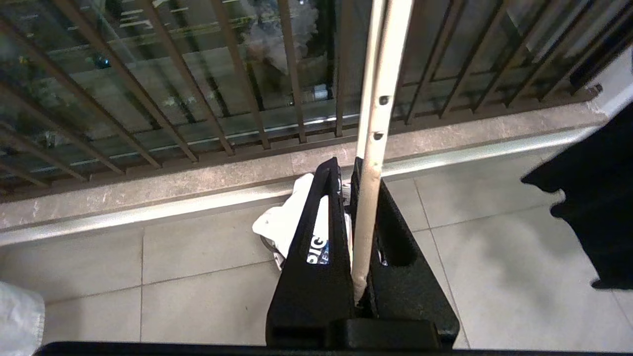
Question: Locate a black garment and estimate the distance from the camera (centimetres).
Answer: (x=593, y=207), 67.8 centimetres

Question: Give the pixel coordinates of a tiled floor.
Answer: (x=198, y=277)

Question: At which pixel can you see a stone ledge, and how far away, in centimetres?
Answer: (x=149, y=183), 115.6 centimetres

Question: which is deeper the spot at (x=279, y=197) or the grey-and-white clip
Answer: I can't see the grey-and-white clip here.

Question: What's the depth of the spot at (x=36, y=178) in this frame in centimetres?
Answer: About 107.2 centimetres.

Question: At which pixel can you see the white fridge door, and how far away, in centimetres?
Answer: I'd need a view that shows the white fridge door, and this one doesn't.

